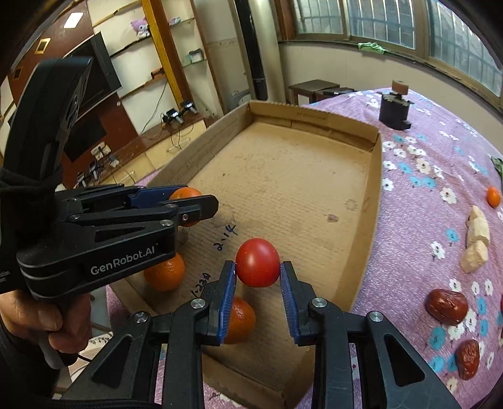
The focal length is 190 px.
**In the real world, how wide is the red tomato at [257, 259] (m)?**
0.028 m

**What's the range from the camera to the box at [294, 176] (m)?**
0.206 m

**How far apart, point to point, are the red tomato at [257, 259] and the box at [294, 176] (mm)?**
123 mm

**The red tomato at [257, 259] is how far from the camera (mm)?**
113 mm

